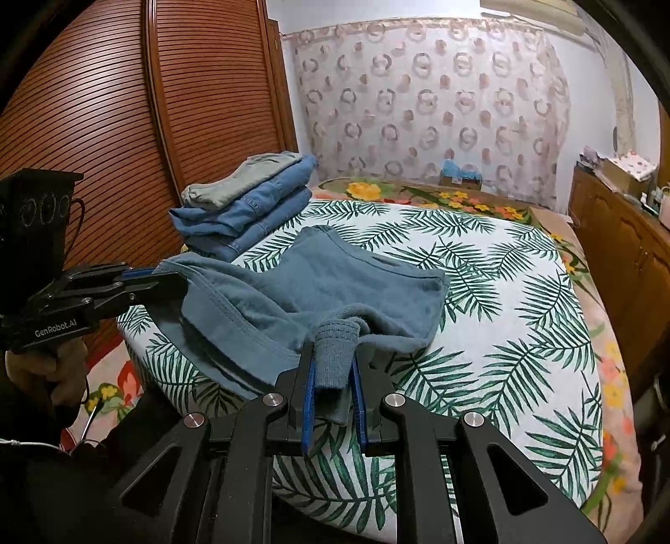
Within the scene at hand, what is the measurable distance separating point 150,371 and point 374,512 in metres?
0.301

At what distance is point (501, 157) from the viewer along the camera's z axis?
1448 mm

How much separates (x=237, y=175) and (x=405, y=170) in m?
1.728

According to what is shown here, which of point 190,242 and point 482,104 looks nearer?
point 190,242

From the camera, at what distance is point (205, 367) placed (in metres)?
0.166

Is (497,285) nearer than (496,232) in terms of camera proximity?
Yes

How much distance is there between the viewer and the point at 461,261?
35.3cm

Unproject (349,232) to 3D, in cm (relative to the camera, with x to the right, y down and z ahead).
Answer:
(3.4, -10.2, 46.3)

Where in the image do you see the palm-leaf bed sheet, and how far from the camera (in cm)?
(524, 335), 23.3 cm

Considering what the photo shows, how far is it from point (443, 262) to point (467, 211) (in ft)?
3.262

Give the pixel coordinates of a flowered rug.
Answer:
[105,389]

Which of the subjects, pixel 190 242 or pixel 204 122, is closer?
pixel 190 242

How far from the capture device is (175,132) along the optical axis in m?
0.757

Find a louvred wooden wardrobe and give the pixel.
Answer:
[126,105]

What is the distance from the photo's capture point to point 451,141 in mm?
1573

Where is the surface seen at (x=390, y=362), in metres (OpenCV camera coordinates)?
(0.059, 0.071, 0.245)

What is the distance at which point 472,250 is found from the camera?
0.369 m

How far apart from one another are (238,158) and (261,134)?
0.712ft

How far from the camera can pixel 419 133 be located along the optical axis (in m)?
1.646

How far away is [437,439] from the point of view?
63 mm
